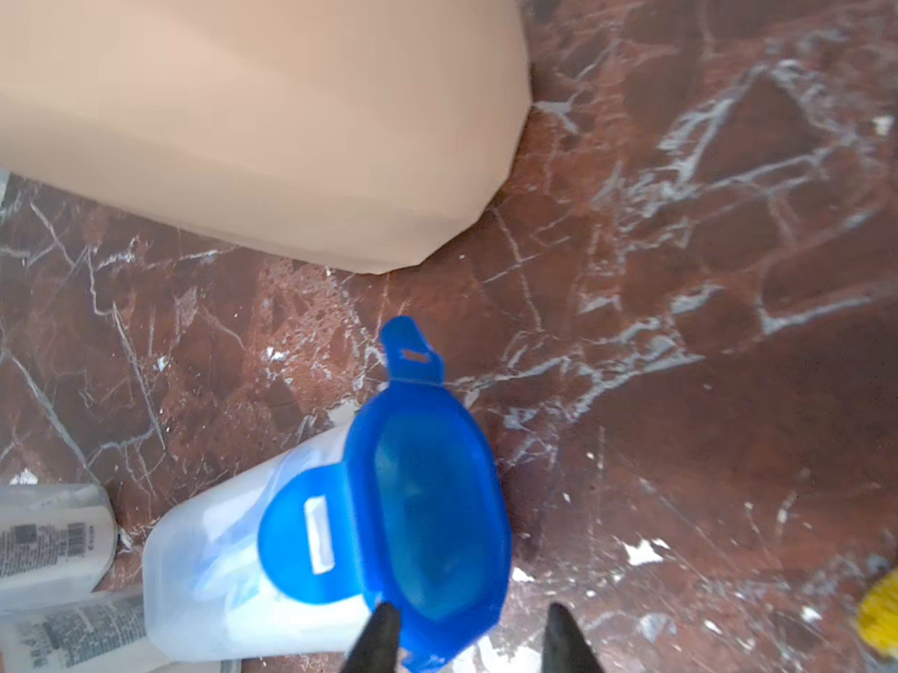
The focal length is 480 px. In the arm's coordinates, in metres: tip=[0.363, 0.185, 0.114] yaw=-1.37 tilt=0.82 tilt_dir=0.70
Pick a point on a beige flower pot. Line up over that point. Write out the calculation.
Beige flower pot: at (267, 85)
Spot straight below the gripper: (593, 549)
Gap right in the picture: about -0.045 m
Gap up in the picture: about 0.115 m
Picture right, in the arm's axes = (cos(yaw), sin(yaw)) = (cos(-1.37), sin(-1.37)) = (0.199, -0.980)
Picture up, in the arm's axes = (-sin(yaw), cos(yaw)) = (0.980, 0.199)
Move = gap right * picture right + gap up * picture up = -0.045 * (0.199, -0.980) + 0.115 * (0.980, 0.199) = (0.104, 0.067) m
Goal = tip + move = (0.363, 0.185) + (0.104, 0.067) = (0.467, 0.252) m
Distance to move = sqrt(0.104^2 + 0.067^2) = 0.124 m
Lined up before the move (within 0.02 m)? 0.124 >= 0.02, so no
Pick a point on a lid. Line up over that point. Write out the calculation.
Lid: at (408, 502)
Spot straight below the gripper: (593, 549)
Gap right in the picture: about -0.042 m
Gap up in the picture: about 0.019 m
Picture right, in the arm's axes = (cos(yaw), sin(yaw)) = (cos(-1.37), sin(-1.37)) = (0.199, -0.980)
Picture up, in the arm's axes = (-sin(yaw), cos(yaw)) = (0.980, 0.199)
Move = gap right * picture right + gap up * picture up = -0.042 * (0.199, -0.980) + 0.019 * (0.980, 0.199) = (0.010, 0.045) m
Goal = tip + move = (0.363, 0.185) + (0.010, 0.045) = (0.373, 0.230) m
Distance to move = sqrt(0.010^2 + 0.045^2) = 0.046 m
Lined up before the move (within 0.02 m)? 0.046 >= 0.02, so no
